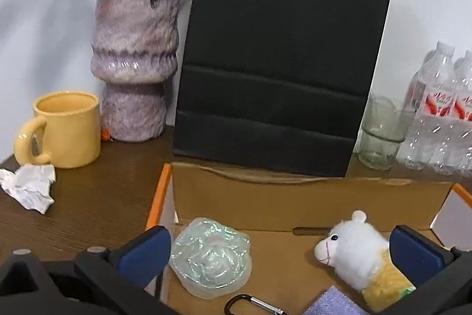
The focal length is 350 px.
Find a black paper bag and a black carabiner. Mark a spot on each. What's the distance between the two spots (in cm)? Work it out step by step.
Black paper bag: pixel (283, 56), depth ≈ 43.9 cm
Black carabiner: pixel (257, 308), depth ≈ 26.2 cm
Difference in the image plane ≈ 25.0 cm
Depth difference = 43.9 − 26.2 = 17.7 cm
Distance = √(difference in the image plane² + depth difference²) = √(25.0² + 17.7²) = 30.6 cm
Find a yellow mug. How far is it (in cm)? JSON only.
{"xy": [64, 137], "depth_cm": 36.8}
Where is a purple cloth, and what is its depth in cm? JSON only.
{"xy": [331, 312], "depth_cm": 24.9}
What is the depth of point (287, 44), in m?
0.433
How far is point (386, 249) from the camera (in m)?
0.274
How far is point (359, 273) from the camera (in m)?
0.272
